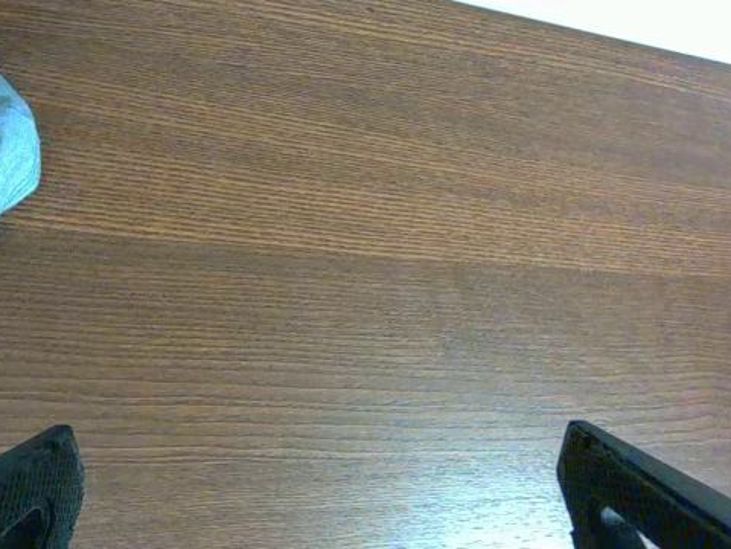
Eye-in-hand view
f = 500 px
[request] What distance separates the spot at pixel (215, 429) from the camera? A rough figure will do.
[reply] 0.23 metres
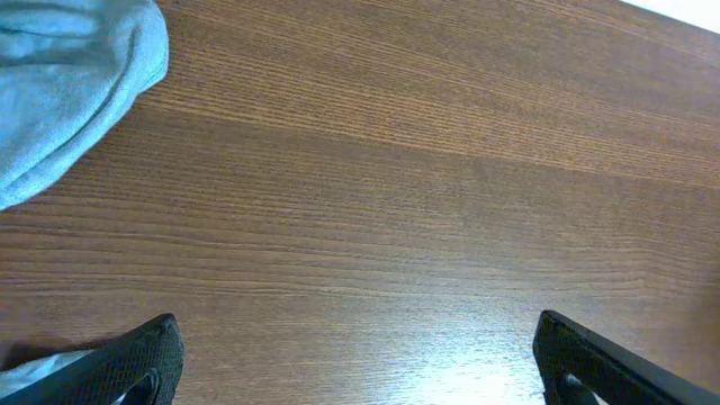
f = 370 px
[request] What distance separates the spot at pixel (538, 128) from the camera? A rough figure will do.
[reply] 0.28 metres
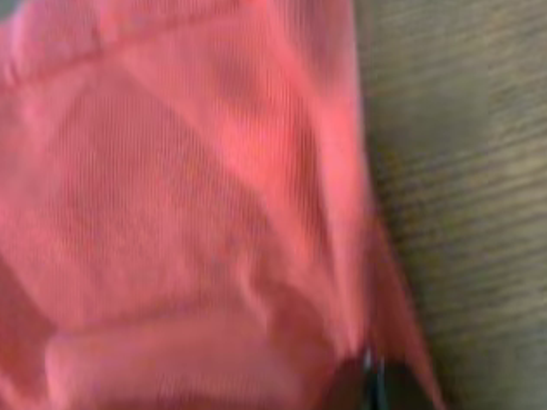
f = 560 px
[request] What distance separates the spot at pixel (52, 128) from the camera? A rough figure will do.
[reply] 0.13 metres
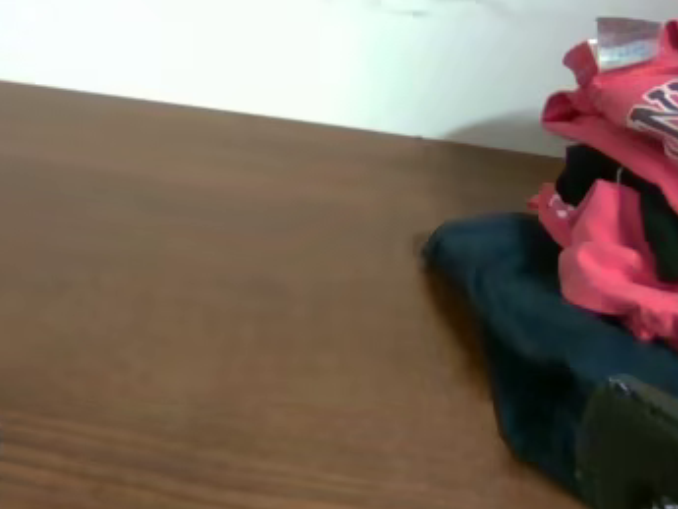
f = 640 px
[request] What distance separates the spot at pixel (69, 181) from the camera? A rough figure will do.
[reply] 0.46 metres
